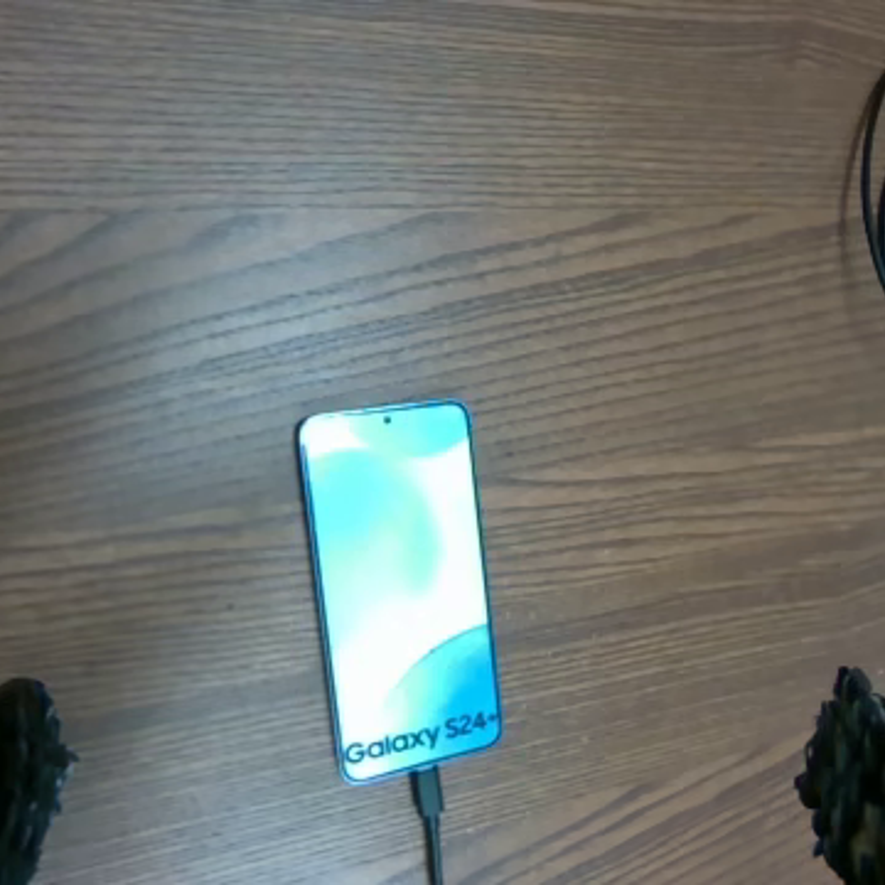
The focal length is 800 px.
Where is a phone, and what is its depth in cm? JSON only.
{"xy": [384, 456], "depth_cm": 33.8}
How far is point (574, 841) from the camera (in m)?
0.386
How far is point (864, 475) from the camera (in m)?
0.448
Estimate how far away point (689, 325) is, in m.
0.402
